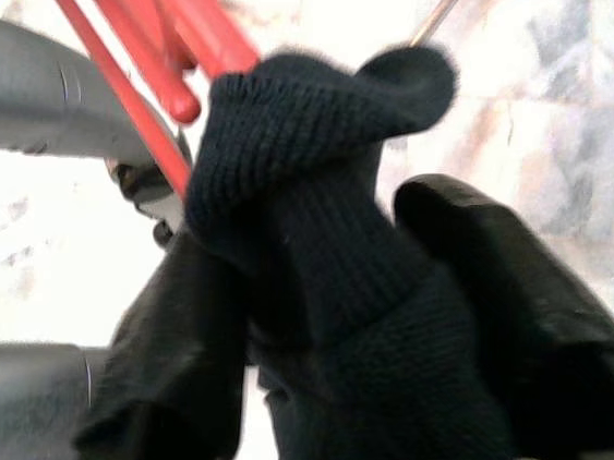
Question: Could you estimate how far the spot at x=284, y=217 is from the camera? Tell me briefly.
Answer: The camera sees the spot at x=284, y=217 at a depth of 60 millimeters.

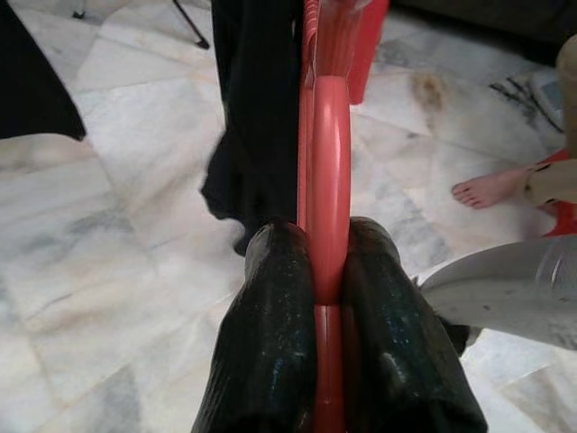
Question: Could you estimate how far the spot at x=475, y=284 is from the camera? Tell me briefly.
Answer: The camera sees the spot at x=475, y=284 at a depth of 354 millimeters.

